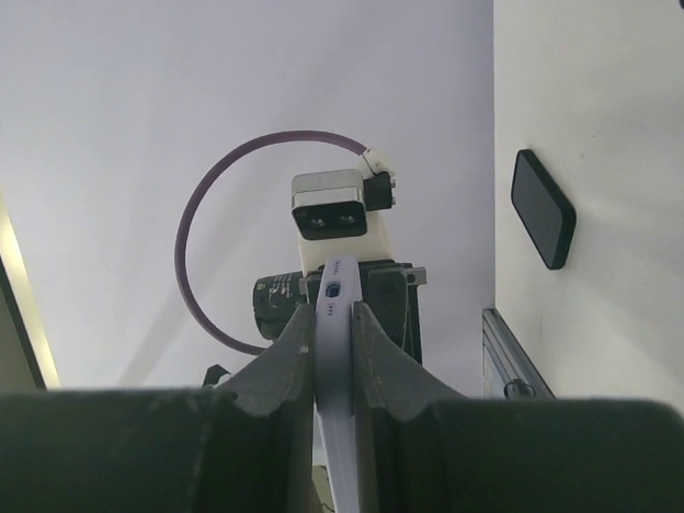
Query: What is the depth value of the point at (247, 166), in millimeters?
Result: Somewhere near 761 mm.
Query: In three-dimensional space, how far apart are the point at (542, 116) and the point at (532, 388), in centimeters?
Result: Best guess: 33.4 cm.
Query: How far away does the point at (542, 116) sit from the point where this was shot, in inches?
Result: Somewhere near 17.9 in.
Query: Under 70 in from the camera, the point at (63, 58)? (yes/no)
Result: Yes
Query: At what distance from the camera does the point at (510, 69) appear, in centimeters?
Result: Its depth is about 54.4 cm.
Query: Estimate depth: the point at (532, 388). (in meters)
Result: 0.548 m from the camera.
